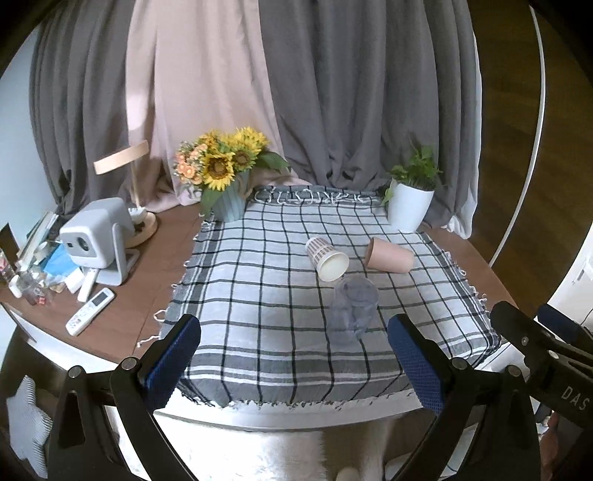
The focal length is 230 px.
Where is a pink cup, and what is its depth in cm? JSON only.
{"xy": [389, 255], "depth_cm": 47.9}
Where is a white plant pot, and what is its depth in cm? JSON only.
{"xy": [410, 207], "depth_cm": 59.9}
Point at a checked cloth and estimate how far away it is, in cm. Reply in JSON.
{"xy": [259, 318], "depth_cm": 40.9}
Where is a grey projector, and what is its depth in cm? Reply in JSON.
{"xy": [100, 237], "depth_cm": 36.5}
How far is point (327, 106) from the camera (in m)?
0.57
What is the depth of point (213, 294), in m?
0.45
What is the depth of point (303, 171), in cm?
78.3
